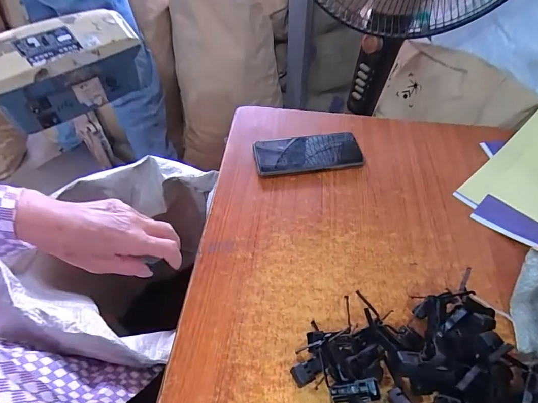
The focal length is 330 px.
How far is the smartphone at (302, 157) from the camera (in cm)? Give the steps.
Edges: (254, 161), (360, 148)
True size across the view ≈ 16.9 cm
Size in pixels = √((360 - 254)² + (161 - 148)²) = 107 px
Depth = focal length × true size / size in pixels = 330 × 16.9 / 107 = 52.1 cm
